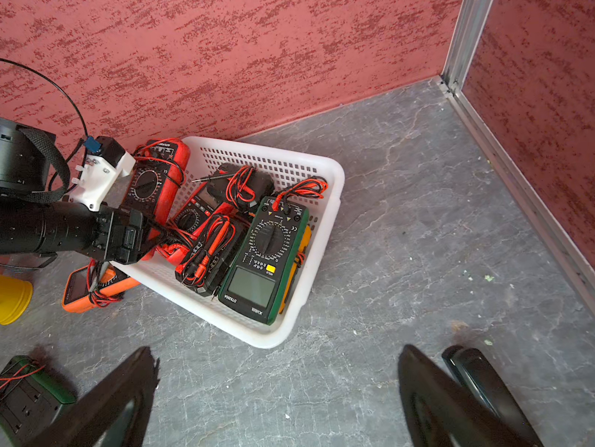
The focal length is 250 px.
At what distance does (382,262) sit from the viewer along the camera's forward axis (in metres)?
0.410

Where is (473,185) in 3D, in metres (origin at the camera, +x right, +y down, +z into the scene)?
(0.281, -0.057, 0.436)

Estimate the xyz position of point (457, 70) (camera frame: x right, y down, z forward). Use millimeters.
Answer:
(333, -299, 559)

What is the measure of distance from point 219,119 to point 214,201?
230mm

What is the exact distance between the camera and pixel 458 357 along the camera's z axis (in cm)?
30.9

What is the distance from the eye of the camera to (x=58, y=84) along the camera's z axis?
447 millimetres

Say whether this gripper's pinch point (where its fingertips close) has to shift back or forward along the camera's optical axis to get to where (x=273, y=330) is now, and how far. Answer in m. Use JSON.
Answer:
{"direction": "forward", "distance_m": 0.194}

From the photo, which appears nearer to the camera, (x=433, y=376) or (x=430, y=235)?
(x=433, y=376)

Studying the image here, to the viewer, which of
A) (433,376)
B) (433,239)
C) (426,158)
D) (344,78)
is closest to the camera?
(433,376)

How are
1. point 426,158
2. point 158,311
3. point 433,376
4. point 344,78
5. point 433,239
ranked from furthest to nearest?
point 344,78
point 426,158
point 158,311
point 433,239
point 433,376

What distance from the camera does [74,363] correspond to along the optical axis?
428 millimetres

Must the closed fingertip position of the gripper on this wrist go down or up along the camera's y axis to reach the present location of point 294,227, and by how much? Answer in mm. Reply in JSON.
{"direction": "up", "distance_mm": 44}

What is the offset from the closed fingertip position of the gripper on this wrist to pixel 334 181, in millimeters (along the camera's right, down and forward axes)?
(60, -105, 270)

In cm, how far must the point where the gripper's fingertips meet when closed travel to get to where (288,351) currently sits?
31.0

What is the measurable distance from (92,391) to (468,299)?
0.419m

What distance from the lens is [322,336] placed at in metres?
0.378

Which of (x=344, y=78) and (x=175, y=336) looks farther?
(x=344, y=78)

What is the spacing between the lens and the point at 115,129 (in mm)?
552

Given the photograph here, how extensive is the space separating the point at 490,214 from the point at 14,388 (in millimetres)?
837

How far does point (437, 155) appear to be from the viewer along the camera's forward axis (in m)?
0.474

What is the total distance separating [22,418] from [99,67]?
1.928ft

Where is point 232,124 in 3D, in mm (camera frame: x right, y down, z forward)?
(-162, -227, 599)

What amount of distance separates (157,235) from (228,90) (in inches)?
13.31

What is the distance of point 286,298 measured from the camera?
0.368 metres

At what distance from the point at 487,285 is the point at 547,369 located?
96mm

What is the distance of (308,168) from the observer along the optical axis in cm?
40.6

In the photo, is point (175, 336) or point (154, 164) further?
point (175, 336)
